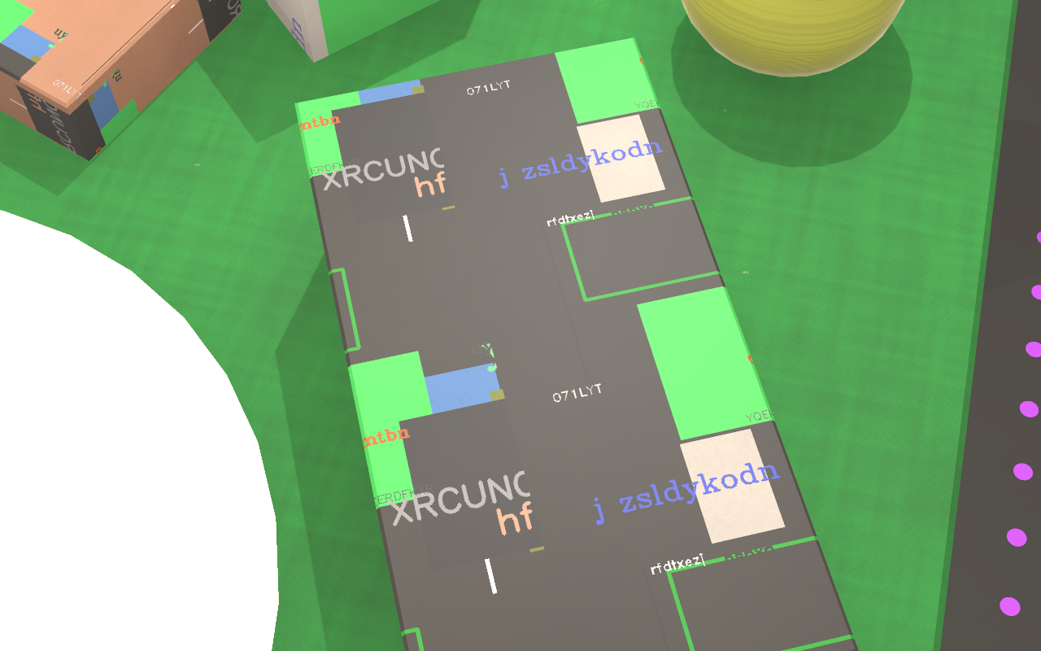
Input: What's the depth to the spot at pixel x=553, y=96? Reply in plain English.
Output: From where the picture was taken, the spot at pixel x=553, y=96 is about 38.0 centimetres away.
Input: what's the real distance the spot at pixel x=804, y=508 to the spot at pixel x=224, y=557
Reply in plain English.
Output: The vector from the spot at pixel x=804, y=508 to the spot at pixel x=224, y=557 has a length of 14.0 centimetres.
Input: Verify: the spot at pixel x=324, y=380 has smaller depth from the camera than the spot at pixel x=804, y=508. (Y/N)
Output: N
Input: What's the distance to the spot at pixel x=558, y=439 from the camera position? Reply in plain English.
Output: The spot at pixel x=558, y=439 sits 33.0 centimetres from the camera.
Input: What's the depth to the spot at pixel x=224, y=557? Reply in plain English.
Output: The camera sees the spot at pixel x=224, y=557 at a depth of 36.8 centimetres.
